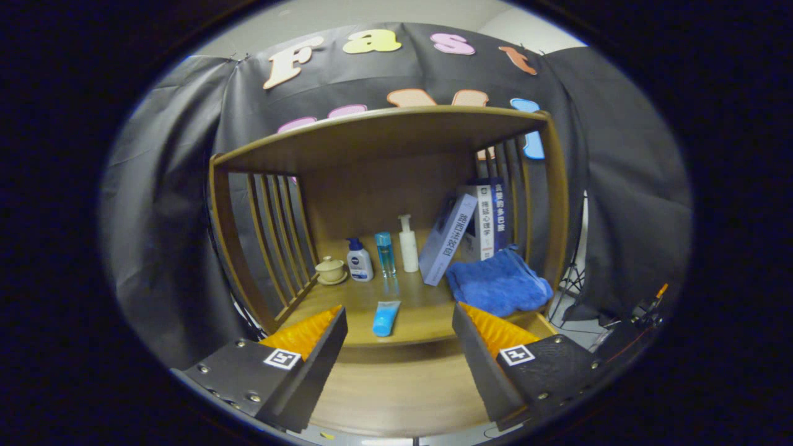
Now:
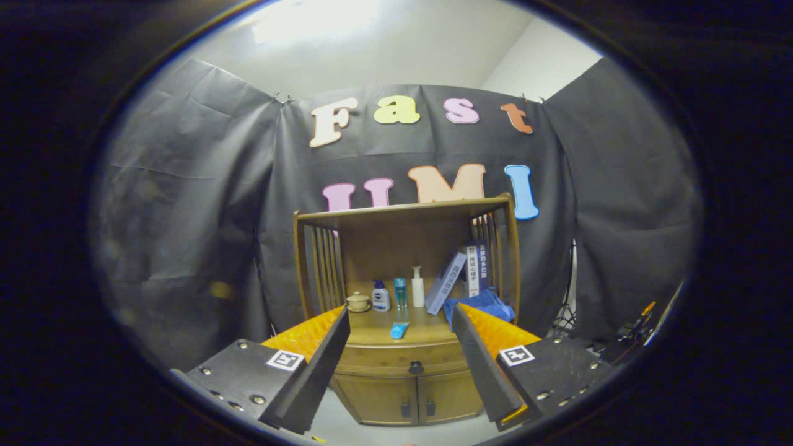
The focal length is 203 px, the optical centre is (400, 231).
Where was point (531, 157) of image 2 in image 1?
[538, 96]
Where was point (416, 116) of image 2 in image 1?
[397, 45]
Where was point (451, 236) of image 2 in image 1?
[450, 174]
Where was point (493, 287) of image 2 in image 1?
[515, 246]
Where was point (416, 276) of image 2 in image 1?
[405, 229]
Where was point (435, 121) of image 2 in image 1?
[421, 50]
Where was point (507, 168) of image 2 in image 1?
[513, 101]
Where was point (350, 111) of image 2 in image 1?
[314, 48]
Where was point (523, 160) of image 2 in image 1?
[530, 97]
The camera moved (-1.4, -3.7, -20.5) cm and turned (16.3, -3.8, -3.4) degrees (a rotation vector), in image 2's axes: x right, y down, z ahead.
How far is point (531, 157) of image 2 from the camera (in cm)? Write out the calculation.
Same point in image 1: (538, 96)
Lens distortion: too large to triangulate
Depth: about 84.4 cm
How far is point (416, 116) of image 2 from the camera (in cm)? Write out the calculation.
Same point in image 1: (397, 45)
Lens distortion: too large to triangulate
Depth: about 85.9 cm
